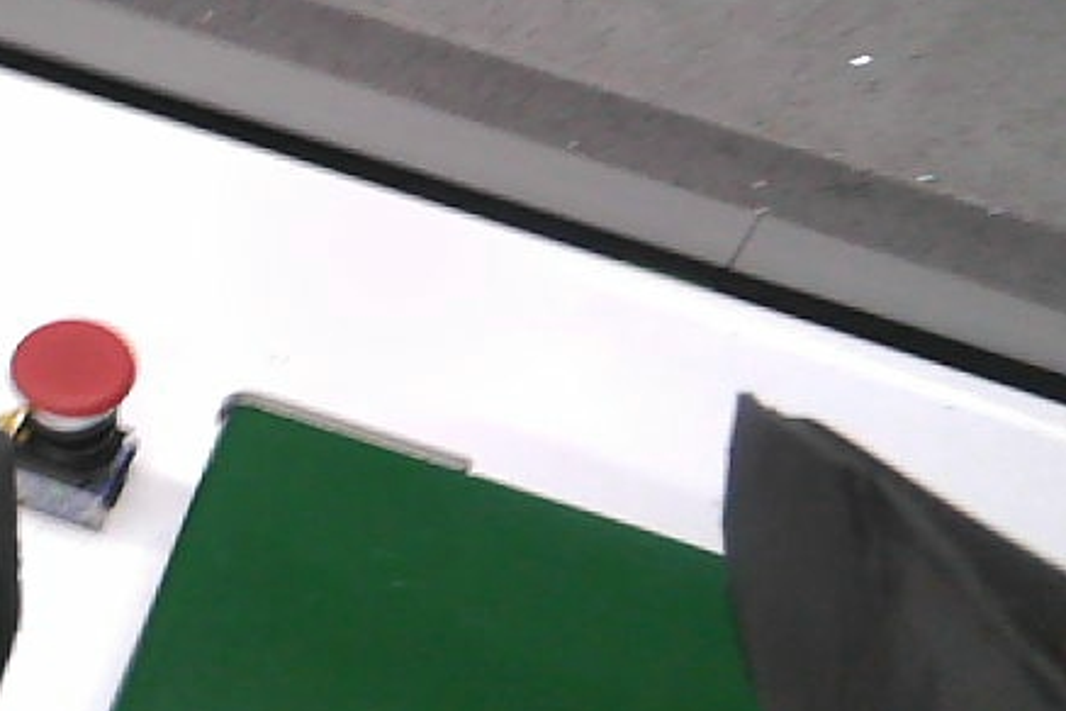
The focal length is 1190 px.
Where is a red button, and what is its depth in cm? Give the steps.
Position in the image: (71, 368)
Edge pixels: (10, 368), (135, 368)
Size in the image = 135 - 10 = 125 px
Real size ~ 3.7 cm
Depth = focal length * real size / size in the image = 1190 * 3.7 / 125 = 35.2 cm
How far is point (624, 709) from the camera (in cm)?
33.4
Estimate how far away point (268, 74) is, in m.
0.538
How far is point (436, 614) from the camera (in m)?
0.342
